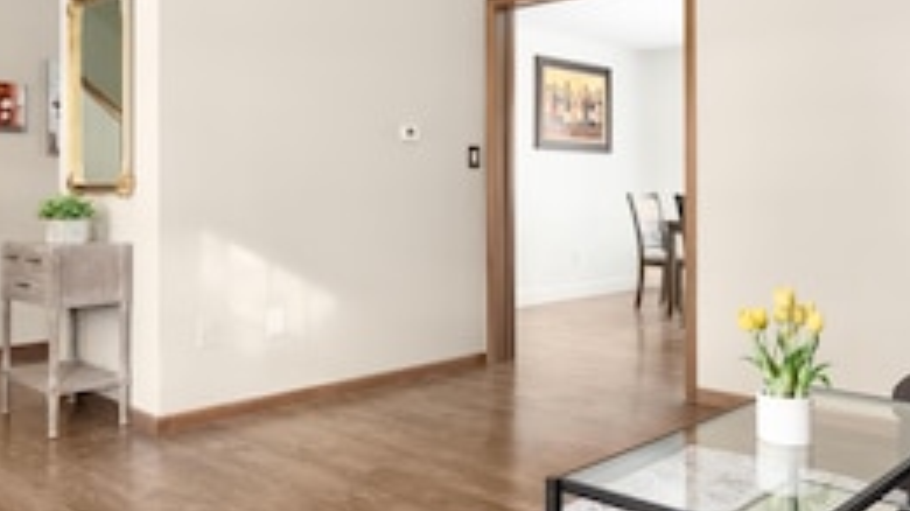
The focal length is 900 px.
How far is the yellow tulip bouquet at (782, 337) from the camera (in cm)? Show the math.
Edge pixels: (782, 289), (783, 398)
Physical span ≈ 25.3 cm
Apparent span = sqrt((783 - 782)^2 + (398 - 289)^2) = 109 px
Depth = focal length * physical span / apparent span = 900 * 25.3 / 109 = 208.9 cm
